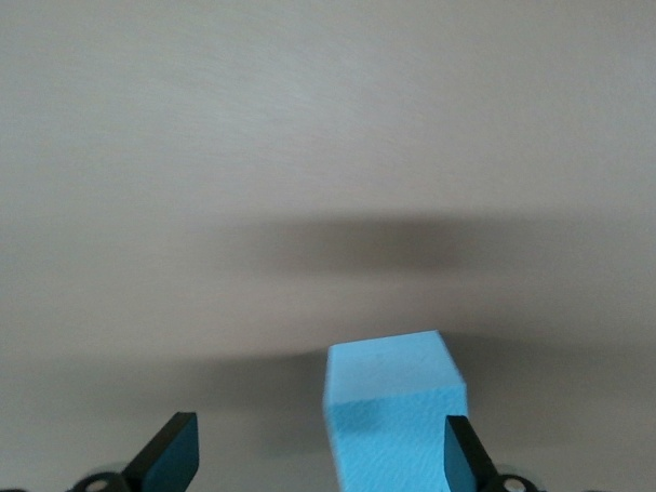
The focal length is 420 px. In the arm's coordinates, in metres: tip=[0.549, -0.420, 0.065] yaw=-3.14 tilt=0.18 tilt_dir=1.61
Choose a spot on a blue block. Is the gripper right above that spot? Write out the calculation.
Blue block: at (391, 422)
Where the gripper would land: (325, 397)
Error right in the image ≈ 0.028 m
Error up in the image ≈ -0.005 m
Image right, in the arm's axes = (cos(yaw), sin(yaw)) = (cos(-3.14), sin(-3.14)) = (-1.000, -0.002)
Image up, in the arm's axes = (-sin(yaw), cos(yaw)) = (0.002, -1.000)
Move = error right * image right + error up * image up = 0.028 * (-1.000, -0.002) + (-0.005) * (0.002, -1.000) = (-0.028, 0.005) m
New position = tip + move = (0.549, -0.420) + (-0.028, 0.005) = (0.521, -0.415) m
Distance to move = sqrt((-0.028)^2 + 0.005^2) = 0.028 m
Lined up (within 0.02 m)? 0.028 >= 0.02, so no
